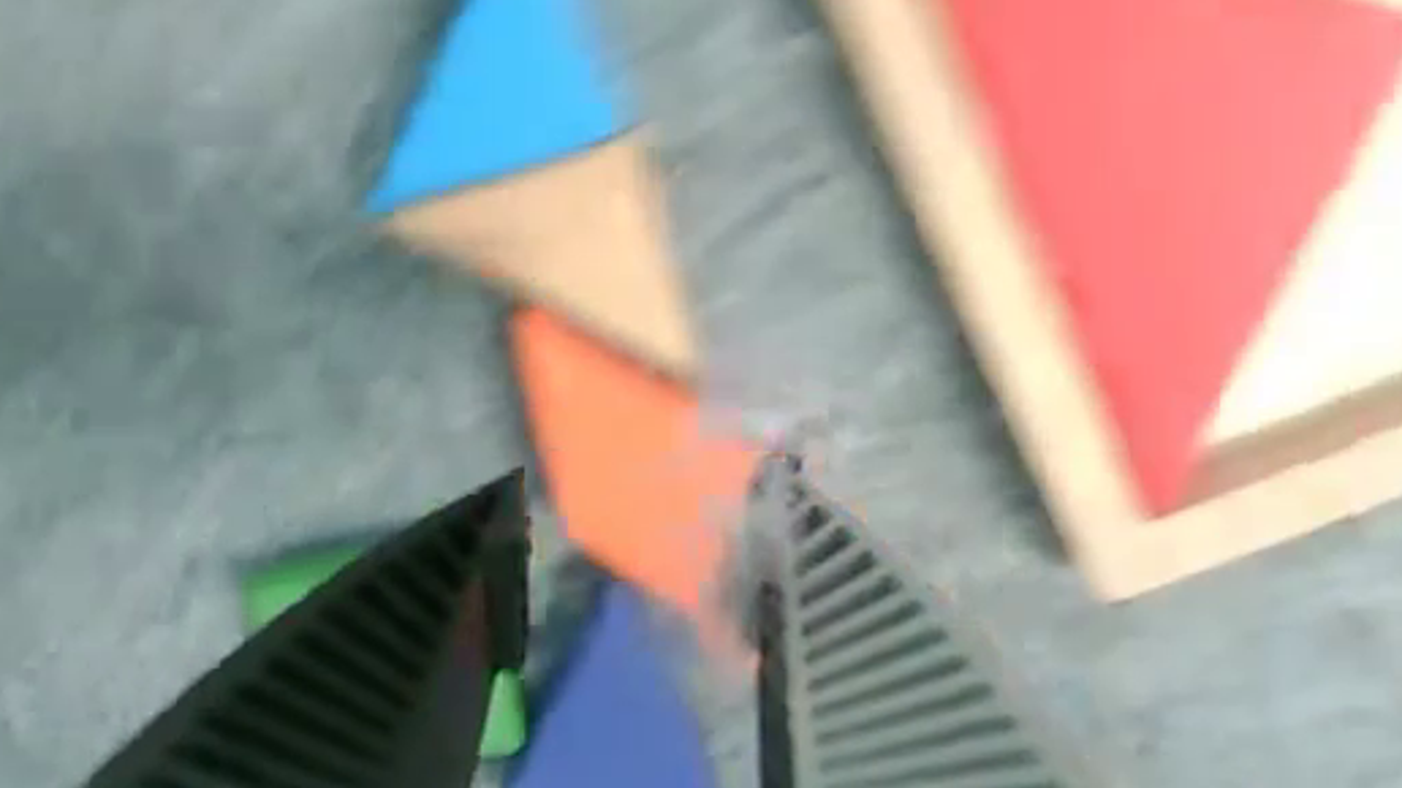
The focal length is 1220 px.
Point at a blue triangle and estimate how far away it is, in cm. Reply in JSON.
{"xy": [517, 96], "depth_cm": 15.5}
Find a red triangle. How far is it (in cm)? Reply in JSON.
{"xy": [1180, 96], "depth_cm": 14.6}
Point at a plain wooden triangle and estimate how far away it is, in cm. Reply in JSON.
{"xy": [571, 232], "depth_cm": 16.1}
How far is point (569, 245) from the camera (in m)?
0.16
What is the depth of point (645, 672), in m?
0.18
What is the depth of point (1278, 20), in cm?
14.2
